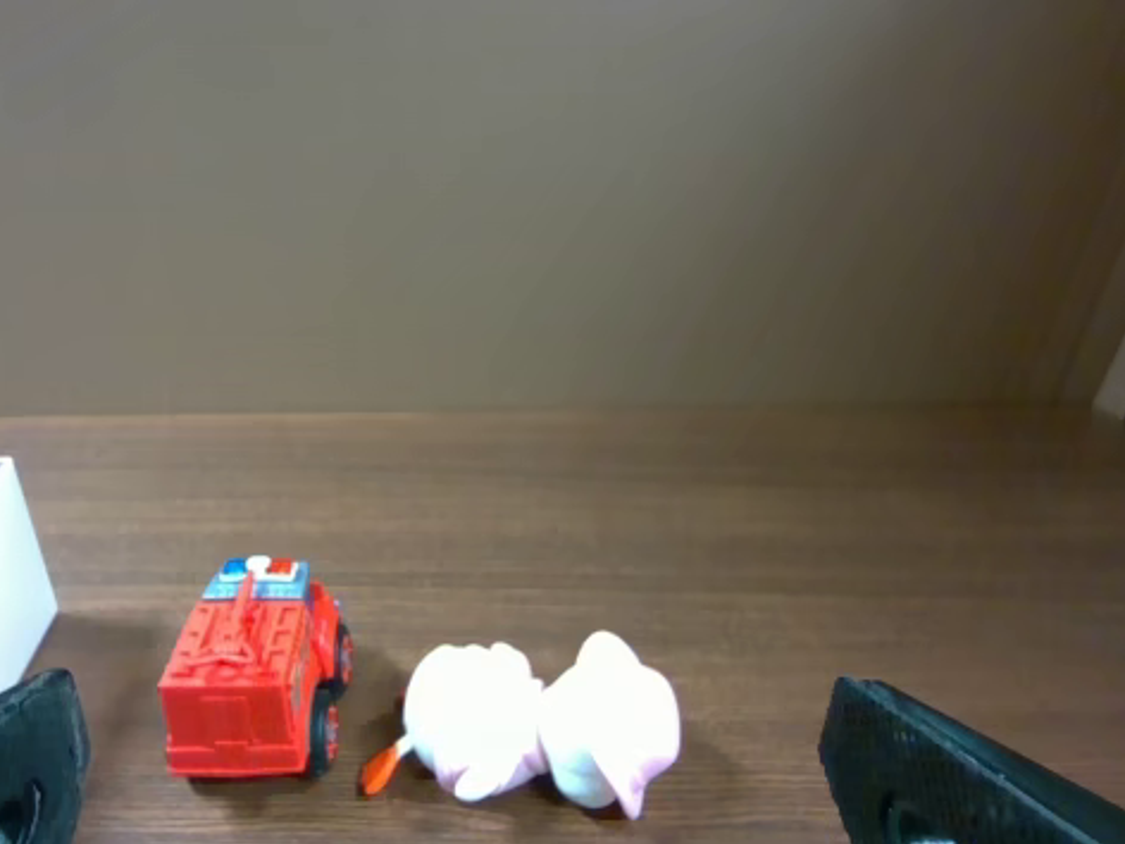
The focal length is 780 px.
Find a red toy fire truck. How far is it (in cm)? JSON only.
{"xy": [253, 675], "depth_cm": 27.1}
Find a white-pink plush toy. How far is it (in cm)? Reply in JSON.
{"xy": [542, 721], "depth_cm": 29.3}
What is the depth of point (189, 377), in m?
0.629
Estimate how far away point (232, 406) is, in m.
0.642
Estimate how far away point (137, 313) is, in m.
0.605
